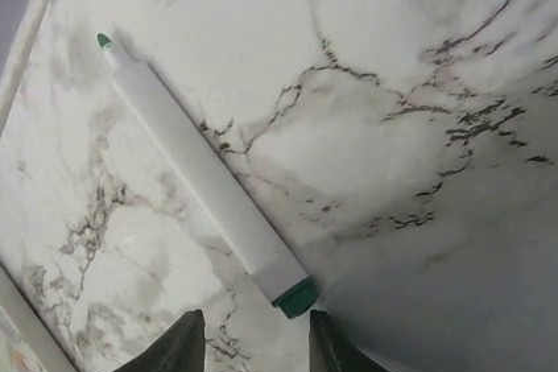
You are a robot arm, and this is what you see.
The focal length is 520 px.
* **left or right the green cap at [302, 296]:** right
